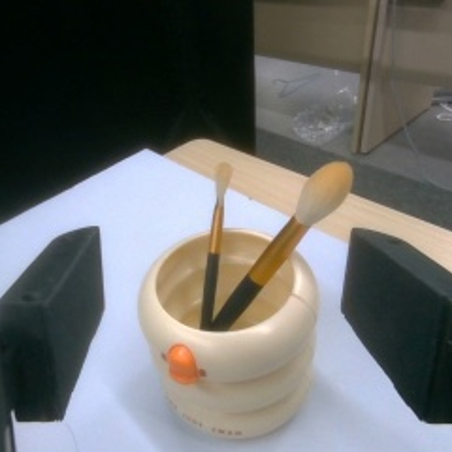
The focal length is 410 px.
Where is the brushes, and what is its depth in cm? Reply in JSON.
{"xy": [277, 255], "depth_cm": 23.1}
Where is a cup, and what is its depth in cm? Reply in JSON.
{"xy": [230, 375], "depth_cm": 20.6}
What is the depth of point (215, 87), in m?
1.318
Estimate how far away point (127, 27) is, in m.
0.961
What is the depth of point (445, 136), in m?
1.831
